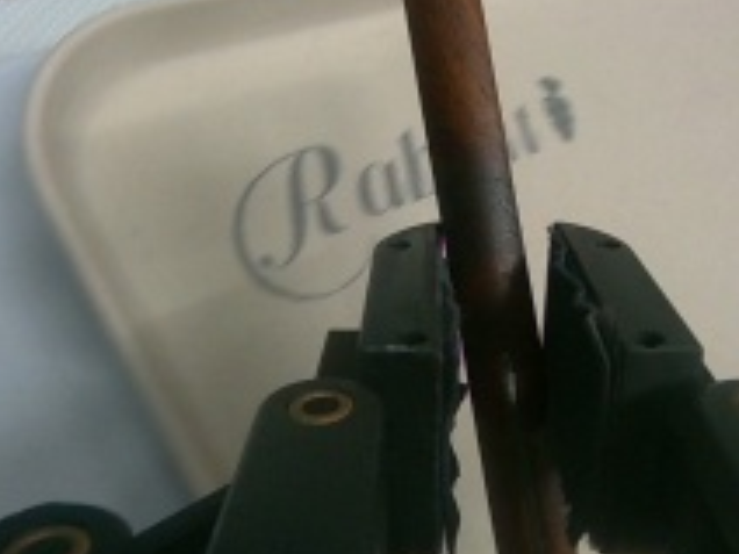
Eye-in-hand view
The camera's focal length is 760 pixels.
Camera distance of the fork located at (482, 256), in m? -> 0.095 metres
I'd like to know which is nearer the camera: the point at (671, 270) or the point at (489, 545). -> the point at (489, 545)
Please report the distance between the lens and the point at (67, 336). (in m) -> 0.137 metres
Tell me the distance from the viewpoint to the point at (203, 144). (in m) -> 0.157 metres
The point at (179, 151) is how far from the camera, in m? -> 0.155 metres
